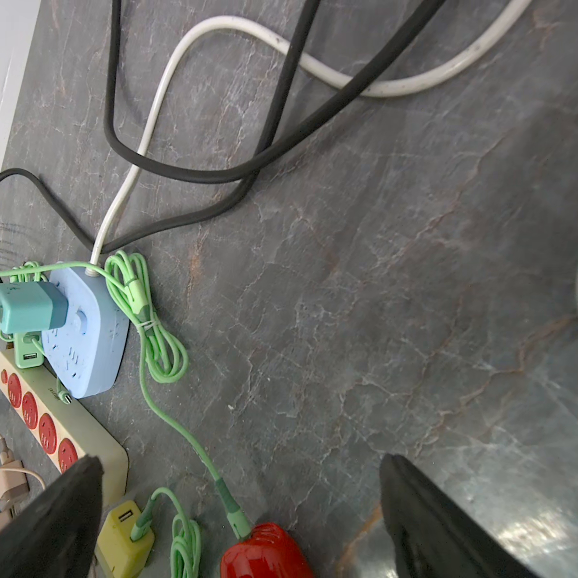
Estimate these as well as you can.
Prompt: Would taping a card over the right half of the image leave the blue power strip seen at 84,345 mostly uncovered?
Response: yes

Prompt: Compared with the spot now at the image centre, does the blue power strip seen at 84,345 slip out of the picture later or earlier when the camera turns right?
Response: earlier

Prompt: Suppose the planner flips the frame vertically. Which side, right or left, holds the teal charger seen at 30,305?
Response: left

